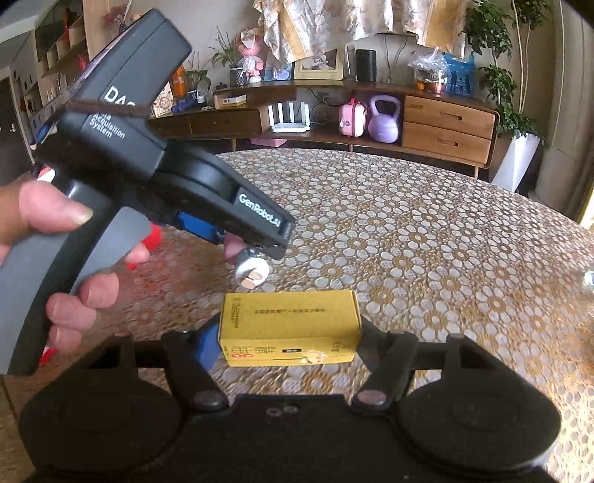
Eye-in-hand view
viewer distance to the point at <393, 298>	21.3 cm
farther target (the point at <366, 224>, the point at <176, 83>)	the point at <176, 83>
z offset the point at <409, 188> from the point at <272, 284>	10.9 cm
the point at <342, 221> z-depth	29.7 cm
distance camera to the point at <214, 259>	26.5 cm
the point at <214, 259> distance from the point at <342, 221>	14.1 cm
true distance the point at <366, 224> to the point at <393, 298>	10.4 cm
